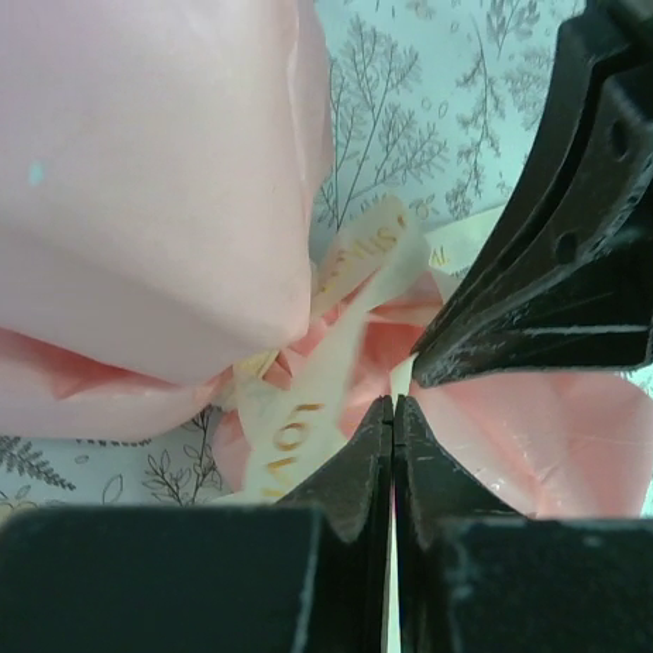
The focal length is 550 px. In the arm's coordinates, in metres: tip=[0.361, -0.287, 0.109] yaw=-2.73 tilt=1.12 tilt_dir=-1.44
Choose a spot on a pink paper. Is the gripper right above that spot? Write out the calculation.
Pink paper: at (136, 148)
Where the gripper would land: (348, 417)
Offset right in the picture ≈ -0.069 m
Offset up in the picture ≈ 0.045 m
Picture right, in the arm's axes = (cos(yaw), sin(yaw)) = (cos(-2.73), sin(-2.73)) = (-0.916, -0.400)
Picture up, in the arm's axes = (-sin(yaw), cos(yaw)) = (0.400, -0.916)
Move = offset right × picture right + offset up × picture up = -0.069 × (-0.916, -0.400) + 0.045 × (0.400, -0.916) = (0.081, -0.014) m
Goal = tip + move = (0.361, -0.287) + (0.081, -0.014) = (0.442, -0.301) m
Length of the move = √(0.081² + (-0.014)²) = 0.082 m
Lined up (within 0.02 m)? 0.082 ≥ 0.02, so no
